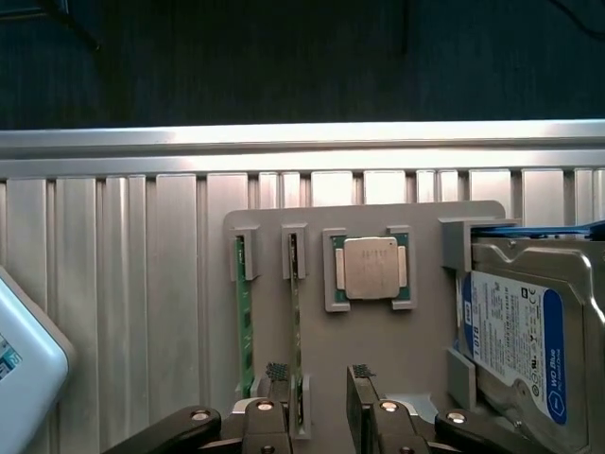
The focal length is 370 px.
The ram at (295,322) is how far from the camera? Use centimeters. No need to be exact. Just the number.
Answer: 26
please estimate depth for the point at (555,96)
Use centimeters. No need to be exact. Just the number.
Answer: 116
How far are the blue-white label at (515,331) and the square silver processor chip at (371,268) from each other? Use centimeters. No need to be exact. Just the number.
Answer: 10
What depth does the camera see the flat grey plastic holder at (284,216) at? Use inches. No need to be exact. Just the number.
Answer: 11
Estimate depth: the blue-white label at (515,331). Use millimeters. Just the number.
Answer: 191
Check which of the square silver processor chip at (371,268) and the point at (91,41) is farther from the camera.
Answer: point at (91,41)
